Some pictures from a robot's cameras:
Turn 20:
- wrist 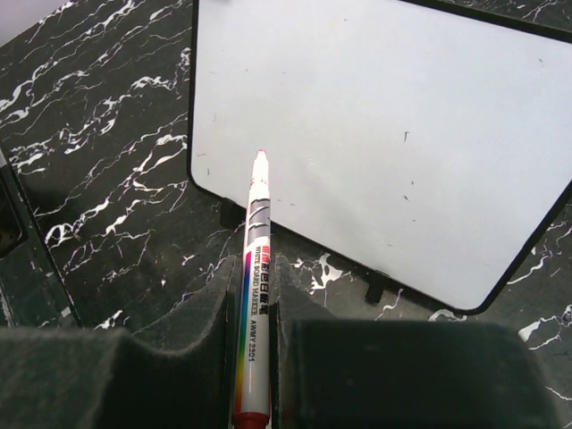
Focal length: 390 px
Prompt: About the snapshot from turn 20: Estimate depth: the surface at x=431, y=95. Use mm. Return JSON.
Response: {"value_mm": 251}

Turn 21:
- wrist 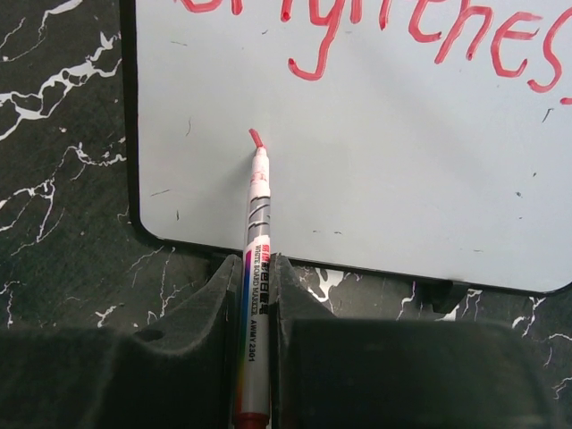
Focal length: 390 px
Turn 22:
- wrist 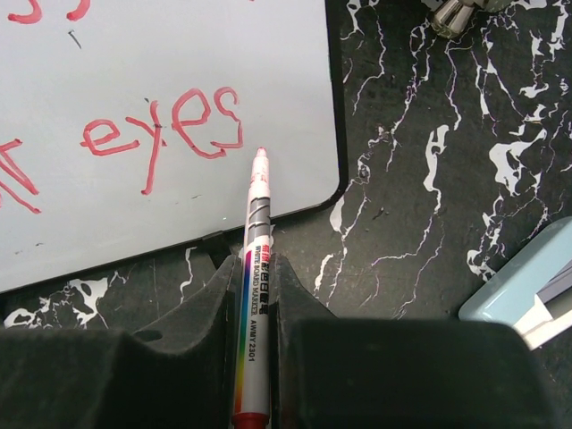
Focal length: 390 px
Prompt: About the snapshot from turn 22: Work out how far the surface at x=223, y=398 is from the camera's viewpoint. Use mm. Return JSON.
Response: {"value_mm": 84}

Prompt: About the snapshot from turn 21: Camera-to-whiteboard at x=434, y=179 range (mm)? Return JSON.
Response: {"value_mm": 204}

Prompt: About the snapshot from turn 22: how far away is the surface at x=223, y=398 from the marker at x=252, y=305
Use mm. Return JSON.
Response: {"value_mm": 39}

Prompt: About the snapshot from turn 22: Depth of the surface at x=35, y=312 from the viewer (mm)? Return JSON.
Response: {"value_mm": 251}

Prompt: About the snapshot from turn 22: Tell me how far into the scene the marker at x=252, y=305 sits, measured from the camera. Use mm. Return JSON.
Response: {"value_mm": 122}

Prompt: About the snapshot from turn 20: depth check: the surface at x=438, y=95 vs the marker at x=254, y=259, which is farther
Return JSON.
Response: {"value": "surface at x=438, y=95"}

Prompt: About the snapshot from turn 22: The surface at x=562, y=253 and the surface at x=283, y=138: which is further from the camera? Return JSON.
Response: {"value": "surface at x=562, y=253"}

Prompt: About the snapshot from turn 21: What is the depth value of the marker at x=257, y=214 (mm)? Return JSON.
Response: {"value_mm": 154}

